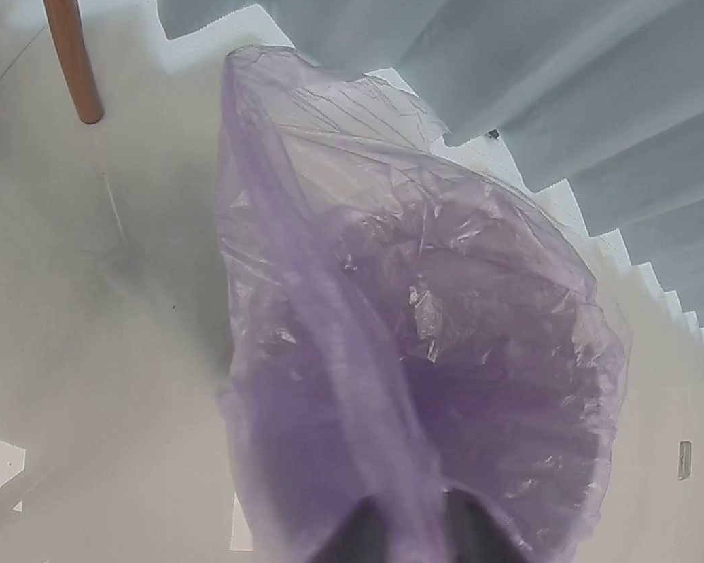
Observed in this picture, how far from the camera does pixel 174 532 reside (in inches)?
10.35

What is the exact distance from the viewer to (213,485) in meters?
0.291

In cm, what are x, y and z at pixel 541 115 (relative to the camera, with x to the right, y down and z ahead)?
(27.1, -25.4, 45.1)

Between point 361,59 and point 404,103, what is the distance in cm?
9.9

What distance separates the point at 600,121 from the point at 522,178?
0.520ft

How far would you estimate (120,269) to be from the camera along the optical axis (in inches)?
12.41

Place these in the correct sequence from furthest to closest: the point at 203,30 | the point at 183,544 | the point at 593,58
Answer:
1. the point at 203,30
2. the point at 593,58
3. the point at 183,544

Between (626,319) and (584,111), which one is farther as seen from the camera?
(626,319)

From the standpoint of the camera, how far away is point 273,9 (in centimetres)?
41.2

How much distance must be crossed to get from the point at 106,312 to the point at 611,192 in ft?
2.474

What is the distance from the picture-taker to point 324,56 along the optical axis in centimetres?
39.8

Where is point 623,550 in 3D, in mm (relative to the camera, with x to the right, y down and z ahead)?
(566, 578, 482)

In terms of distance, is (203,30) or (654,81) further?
(203,30)

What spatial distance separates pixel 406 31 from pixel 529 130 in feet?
0.779

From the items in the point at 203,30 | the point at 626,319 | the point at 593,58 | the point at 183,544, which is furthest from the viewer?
the point at 626,319

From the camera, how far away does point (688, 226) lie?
0.520 meters

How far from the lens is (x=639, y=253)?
648 millimetres

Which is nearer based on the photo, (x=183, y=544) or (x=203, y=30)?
(x=183, y=544)

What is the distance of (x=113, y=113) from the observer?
0.345 meters

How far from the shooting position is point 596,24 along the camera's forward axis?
0.253 metres

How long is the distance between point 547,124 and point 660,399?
2.512 feet

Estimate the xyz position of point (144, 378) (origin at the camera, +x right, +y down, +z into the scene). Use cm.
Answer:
(-19.3, 8.4, 29.9)

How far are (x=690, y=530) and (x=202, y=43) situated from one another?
1679mm
